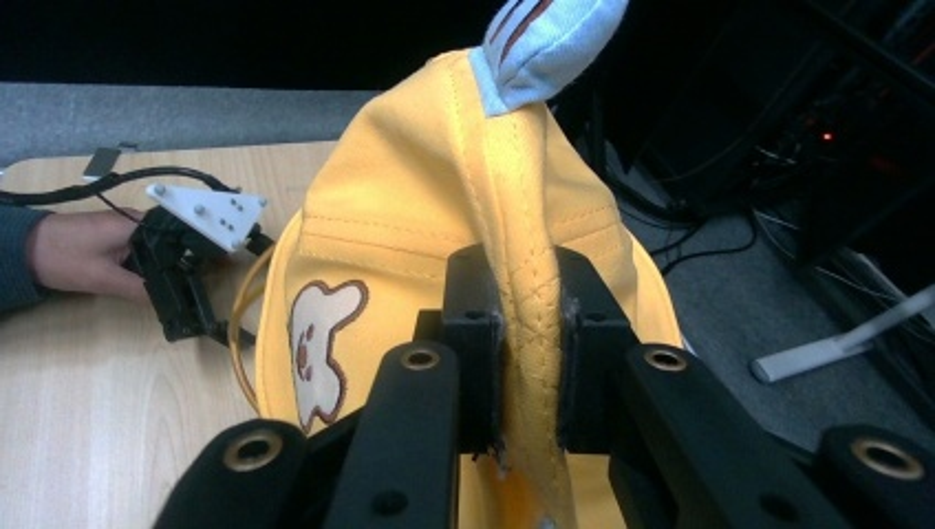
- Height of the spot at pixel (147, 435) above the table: 0.0 inches
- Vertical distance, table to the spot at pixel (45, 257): 2.8 inches
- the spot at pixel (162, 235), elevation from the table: 4.0 inches
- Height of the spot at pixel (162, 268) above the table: 3.4 inches
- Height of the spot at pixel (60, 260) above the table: 2.7 inches
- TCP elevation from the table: 13.1 inches
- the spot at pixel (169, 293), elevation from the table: 3.0 inches
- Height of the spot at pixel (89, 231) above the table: 3.1 inches
